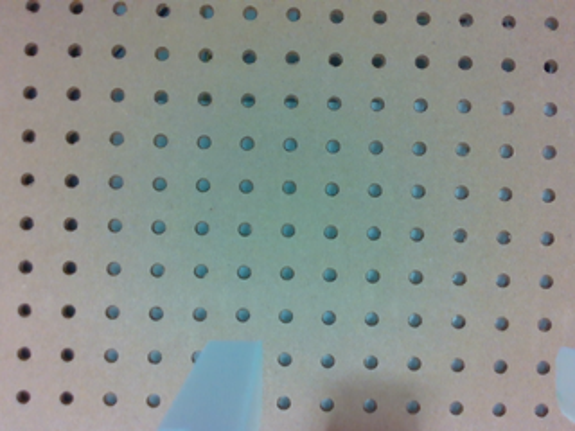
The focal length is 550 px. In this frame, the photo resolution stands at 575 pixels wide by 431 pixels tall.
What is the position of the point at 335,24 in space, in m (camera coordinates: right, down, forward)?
(0.027, -0.110, 0.319)

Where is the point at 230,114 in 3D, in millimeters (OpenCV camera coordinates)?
(-33, -58, 318)

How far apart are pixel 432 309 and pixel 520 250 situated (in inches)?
2.40

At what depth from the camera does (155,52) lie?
1.050 ft

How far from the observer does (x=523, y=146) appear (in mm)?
320

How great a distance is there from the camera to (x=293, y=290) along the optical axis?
31.8 cm

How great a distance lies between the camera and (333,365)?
12.56 inches

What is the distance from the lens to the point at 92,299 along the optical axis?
0.32m

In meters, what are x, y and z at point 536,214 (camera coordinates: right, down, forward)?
(0.142, 0.000, 0.319)

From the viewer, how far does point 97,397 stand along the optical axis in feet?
1.04

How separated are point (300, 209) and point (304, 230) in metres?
0.01

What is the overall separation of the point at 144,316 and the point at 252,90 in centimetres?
14.4

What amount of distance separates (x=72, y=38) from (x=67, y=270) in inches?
5.25

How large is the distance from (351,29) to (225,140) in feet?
0.32

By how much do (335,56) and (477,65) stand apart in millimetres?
82

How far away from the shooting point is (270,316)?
12.51 inches

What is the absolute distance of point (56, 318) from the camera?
1.041ft

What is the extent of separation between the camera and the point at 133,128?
0.32 meters
